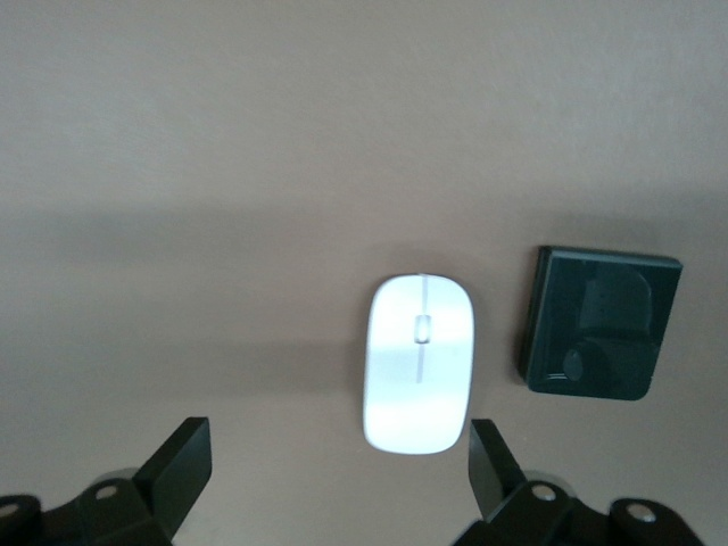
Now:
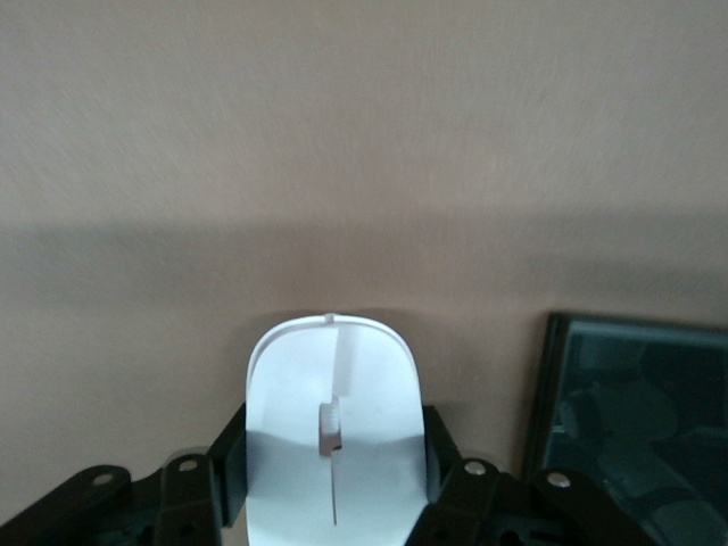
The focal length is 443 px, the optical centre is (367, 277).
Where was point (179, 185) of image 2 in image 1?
[307, 168]
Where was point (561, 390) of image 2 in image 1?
[544, 294]
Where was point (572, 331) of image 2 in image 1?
[552, 256]
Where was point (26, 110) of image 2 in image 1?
[212, 121]
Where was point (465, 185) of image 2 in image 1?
[488, 167]
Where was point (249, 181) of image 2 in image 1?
[352, 165]
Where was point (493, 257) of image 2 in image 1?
[504, 212]
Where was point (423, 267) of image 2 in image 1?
[460, 219]
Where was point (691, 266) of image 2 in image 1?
[629, 217]
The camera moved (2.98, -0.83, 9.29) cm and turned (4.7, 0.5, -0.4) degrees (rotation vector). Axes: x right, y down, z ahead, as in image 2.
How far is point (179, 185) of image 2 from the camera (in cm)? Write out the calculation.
Same point in image 1: (307, 168)
Lens distortion: small
Corrected for the turn = (307, 168) rotated by (-4.7, -0.5, 0.4) degrees = (305, 205)
Parallax in x = 305 - 179 = 126 px
Pixels from centre = 305 - 367 = -62 px
Depth = (focal length * move right - pixels from centre * move ahead) / parallax = (443 * 2.98 - (-62) * 9.29) / 126 = (1320.14 - (-575.98)) / 126 = 1896.12 / 126 = 15.0 cm
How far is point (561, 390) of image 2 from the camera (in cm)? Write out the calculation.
Same point in image 1: (544, 294)
Lens distortion: small
Corrected for the turn = (544, 294) rotated by (-4.7, -0.5, 0.4) degrees = (540, 332)
Parallax in y = 332 - 390 = -58 px
Pixels from centre = 332 - 277 = 55 px
Depth = (focal length * move down - pixels from centre * move ahead) / parallax = (443 * (-0.83) - 55 * 9.29) / (-58) = (-367.69 - 510.95) / (-58) = -878.64 / (-58) = 15.1 cm
